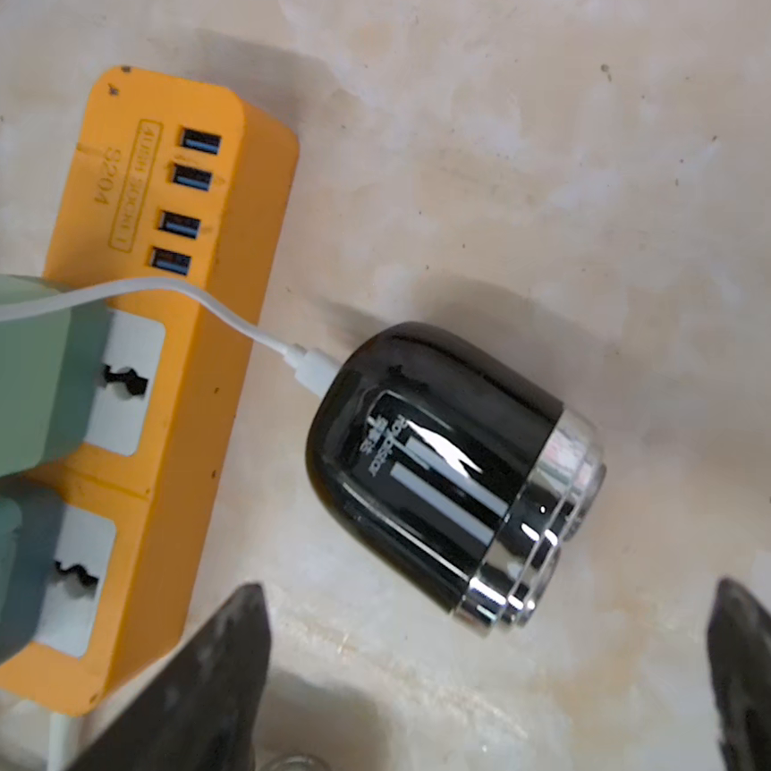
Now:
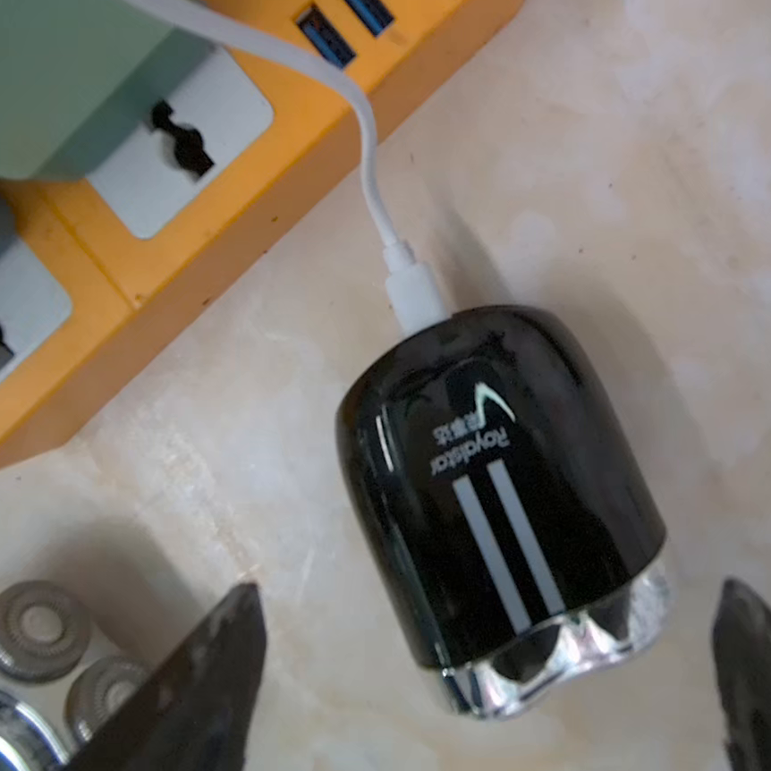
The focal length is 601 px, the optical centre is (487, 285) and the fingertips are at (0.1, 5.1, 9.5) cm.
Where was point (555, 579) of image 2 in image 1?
[491, 491]
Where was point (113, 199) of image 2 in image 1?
[104, 442]
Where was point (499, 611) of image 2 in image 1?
[468, 537]
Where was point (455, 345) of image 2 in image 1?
[364, 387]
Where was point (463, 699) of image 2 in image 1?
[490, 619]
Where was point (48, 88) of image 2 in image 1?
[16, 397]
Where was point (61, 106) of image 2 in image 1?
[31, 404]
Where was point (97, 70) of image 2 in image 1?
[39, 368]
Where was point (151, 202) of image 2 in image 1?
[126, 428]
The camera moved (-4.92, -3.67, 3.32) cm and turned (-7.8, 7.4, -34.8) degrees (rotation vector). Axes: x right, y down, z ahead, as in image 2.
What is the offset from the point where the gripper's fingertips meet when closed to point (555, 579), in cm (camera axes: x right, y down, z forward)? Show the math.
Match in image 1: (491, 491)
Lens distortion: small
With the camera's turn undone = (491, 491) rotated by (7.8, -7.4, 34.8) degrees = (326, 354)
Disparity in x = 326 - 555 = -229 px
Pixels from centre = 326 - 487 = -161 px
Depth = (focal length × move right - pixels from centre × move ahead) / disparity = (601 × (-4.92) - (-161) × 3.32) / (-229) = (-2956.92 - (-534.52)) / (-229) = -2422.4 / (-229) = 10.6 cm
Right of the camera ≈ 1.2 cm
Down from the camera ≈ 4.8 cm
From the fingertips = (right, down, depth) - fingertips = (1.2, 4.8, 10.6) - (0.1, 5.1, 9.5) = (1.1, -0.3, 1.1) cm
Between the fingers? maybe
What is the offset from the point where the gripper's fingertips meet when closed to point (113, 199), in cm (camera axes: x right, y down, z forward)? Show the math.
Match in image 1: (104, 442)
Lens distortion: small
With the camera's turn undone = (104, 442) rotated by (7.8, -7.4, 34.8) degrees = (-11, 80)
Disparity in x = -11 - 113 = -124 px
Pixels from centre = -11 - 487 = -498 px
Depth = (focal length × move right - pixels from centre × move ahead) / disparity = (601 × (-4.92) - (-498) × 3.32) / (-124) = (-2956.92 - (-1653.36)) / (-124) = -1303.56 / (-124) = 10.5 cm
Right of the camera = (x - centre x) × depth / focal length = (113 - 487) × 10.5 / 601 = -6.5 cm
Down from the camera = (y - centre y) × depth / focal length = (199 - 285) × 10.5 / 601 = -1.5 cm
From the fingertips = (right, down, depth) - fingertips = (-6.5, -1.5, 10.5) - (0.1, 5.1, 9.5) = (-6.6, -6.6, 1.0) cm
Between the fingers? no
